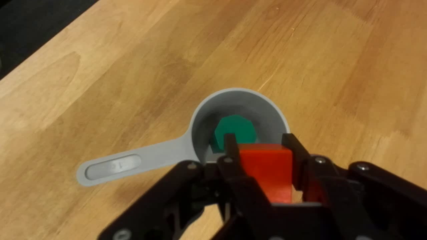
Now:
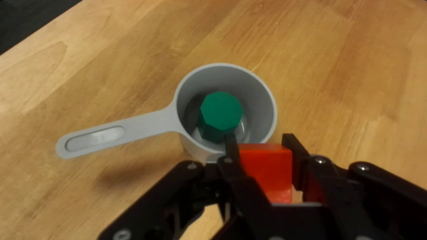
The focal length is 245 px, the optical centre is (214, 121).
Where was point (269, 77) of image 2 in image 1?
[282, 89]
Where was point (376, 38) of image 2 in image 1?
[395, 45]
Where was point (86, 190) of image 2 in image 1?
[105, 207]
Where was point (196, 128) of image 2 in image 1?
[209, 145]
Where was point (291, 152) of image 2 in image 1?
on the gripper
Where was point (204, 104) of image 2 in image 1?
[218, 128]
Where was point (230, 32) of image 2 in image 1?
[244, 39]
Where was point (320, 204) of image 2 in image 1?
on the gripper
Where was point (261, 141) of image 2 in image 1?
hidden
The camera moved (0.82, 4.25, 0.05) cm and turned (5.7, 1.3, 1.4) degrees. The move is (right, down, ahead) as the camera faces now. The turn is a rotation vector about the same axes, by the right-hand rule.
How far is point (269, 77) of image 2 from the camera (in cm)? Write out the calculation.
Match in image 1: (282, 89)
Lens distortion: small
Corrected for the turn = (282, 89) rotated by (-5.7, -1.3, -1.4) degrees = (275, 112)
Parallax in y = 112 - 77 = 35 px
Pixels from centre = 112 - 121 = -9 px
Depth = (focal length · move down - pixels from centre · move ahead) / parallax = (245 · 4.25 - (-9) · 0.05) / 35 = (1041.25 - (-0.45)) / 35 = 1041.7 / 35 = 29.8 cm
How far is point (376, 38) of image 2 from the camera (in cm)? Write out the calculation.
Match in image 1: (395, 45)
Lens distortion: small
Corrected for the turn = (395, 45) rotated by (-5.7, -1.3, -1.4) degrees = (381, 68)
Parallax in y = 68 - 38 = 30 px
Pixels from centre = 68 - 121 = -53 px
Depth = (focal length · move down - pixels from centre · move ahead) / parallax = (245 · 4.25 - (-53) · 0.05) / 30 = (1041.25 - (-2.65)) / 30 = 1043.9 / 30 = 34.8 cm
